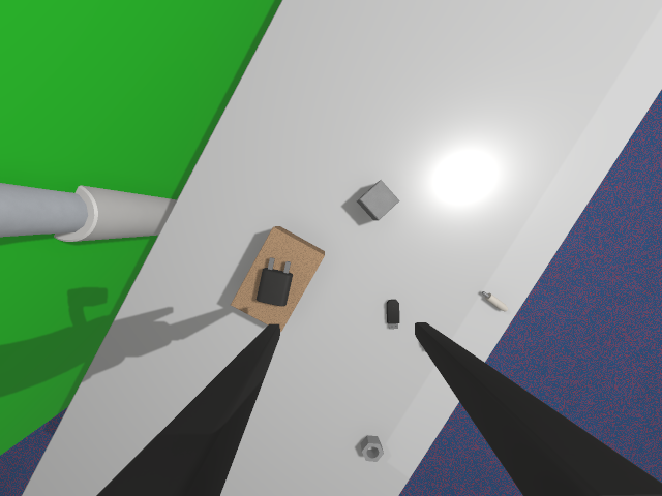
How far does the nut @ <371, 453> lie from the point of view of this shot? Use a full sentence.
The nut @ <371, 453> has a depth from the camera of 0.464m.
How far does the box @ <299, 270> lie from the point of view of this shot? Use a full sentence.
The box @ <299, 270> has a depth from the camera of 0.380m.
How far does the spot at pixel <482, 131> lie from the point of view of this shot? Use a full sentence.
The spot at pixel <482, 131> has a depth from the camera of 0.425m.
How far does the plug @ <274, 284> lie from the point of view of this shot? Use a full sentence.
The plug @ <274, 284> has a depth from the camera of 0.362m.
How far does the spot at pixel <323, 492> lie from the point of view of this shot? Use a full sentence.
The spot at pixel <323, 492> has a depth from the camera of 0.477m.
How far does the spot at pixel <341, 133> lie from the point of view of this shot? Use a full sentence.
The spot at pixel <341, 133> has a depth from the camera of 0.421m.
